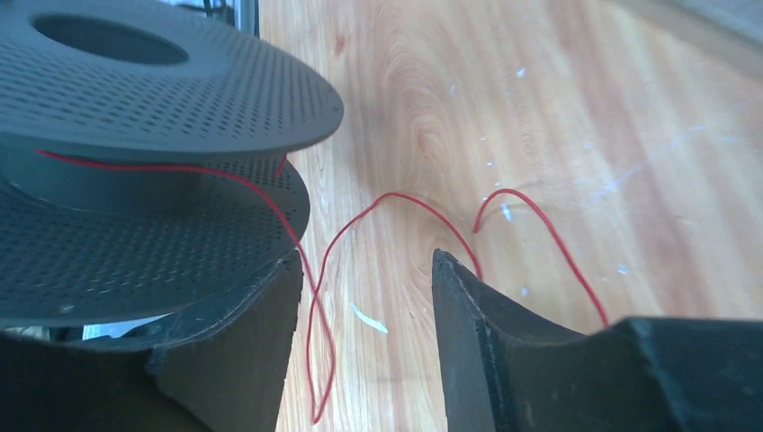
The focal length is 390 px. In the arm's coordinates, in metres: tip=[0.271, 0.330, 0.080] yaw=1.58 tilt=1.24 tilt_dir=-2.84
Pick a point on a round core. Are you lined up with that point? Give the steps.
Round core: pixel (115, 40)
Spot straight below the gripper: (453, 274)
Offset right in the picture: about -0.082 m
Offset up in the picture: about 0.098 m
Picture right, in the arm's axes = (cos(yaw), sin(yaw)) = (cos(1.58), sin(1.58)) = (-0.009, 1.000)
Picture up, in the arm's axes = (-sin(yaw), cos(yaw)) = (-1.000, -0.009)
Move = offset right * picture right + offset up * picture up = -0.082 * (-0.009, 1.000) + 0.098 * (-1.000, -0.009) = (-0.097, -0.083) m
Goal = tip + move = (0.271, 0.330) + (-0.097, -0.083) = (0.174, 0.247) m
Distance to move = sqrt((-0.097)^2 + (-0.083)^2) = 0.128 m
Lined up (within 0.02 m)? 0.128 >= 0.02, so no
